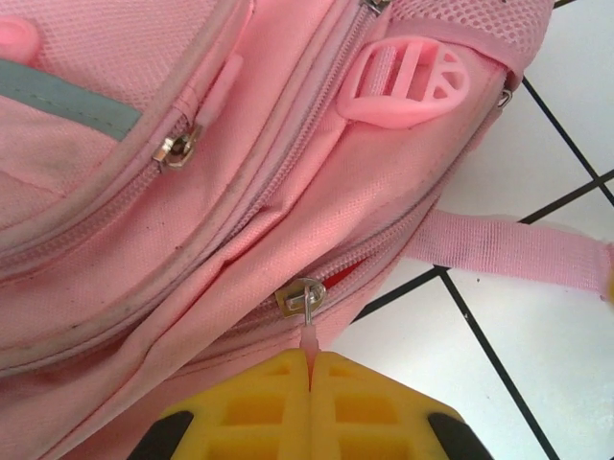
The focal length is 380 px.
* **3D dist the bag at x=212, y=157 to the metal zip slider at x=291, y=297:** 46mm
* **the metal zip slider at x=291, y=297 grasp width:** 14mm
* **the metal zip slider at x=291, y=297 depth value:** 110mm
